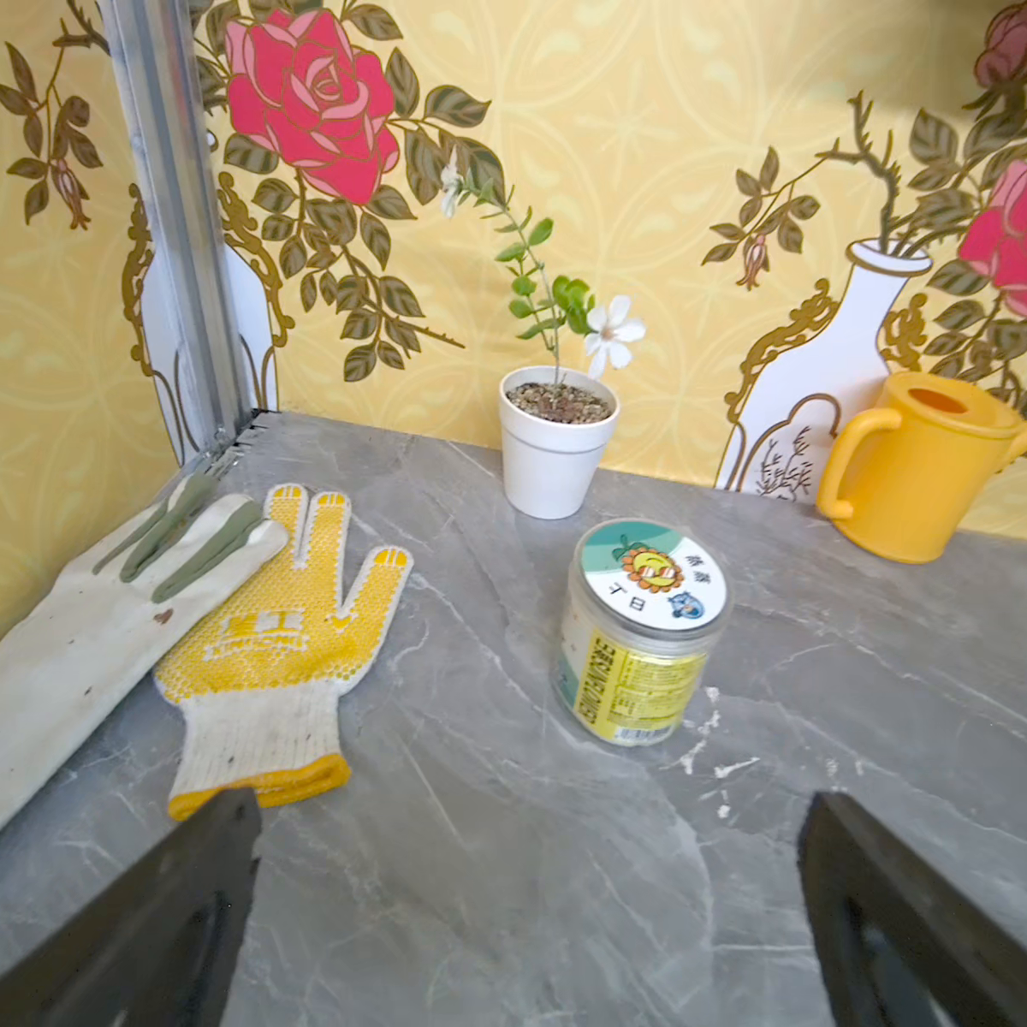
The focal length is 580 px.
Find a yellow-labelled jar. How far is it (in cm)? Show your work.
Position in the image: (646, 611)
Opposite edges: (588, 729), (674, 529)
Size in the image = √((674 − 588)² + (729 − 529)²) = 218 px
Physical size ≈ 10.9 cm
Distance = focal length × physical size / size in the image = 580 × 10.9 / 218 = 29.0 cm
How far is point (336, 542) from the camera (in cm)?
37.8
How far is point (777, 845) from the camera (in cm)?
27.2
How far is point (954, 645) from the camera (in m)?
0.396
